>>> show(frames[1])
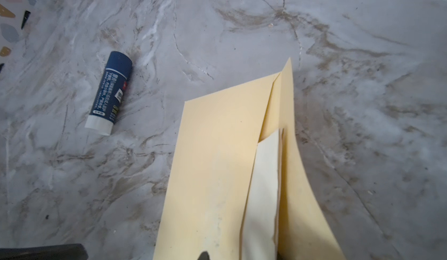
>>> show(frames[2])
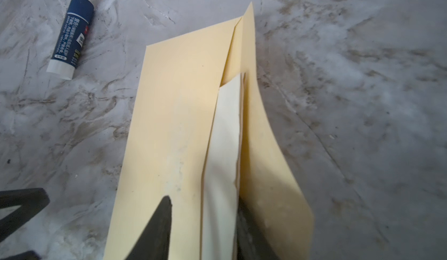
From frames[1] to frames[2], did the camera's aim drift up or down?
down
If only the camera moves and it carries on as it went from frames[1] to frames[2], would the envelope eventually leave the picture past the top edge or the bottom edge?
the top edge
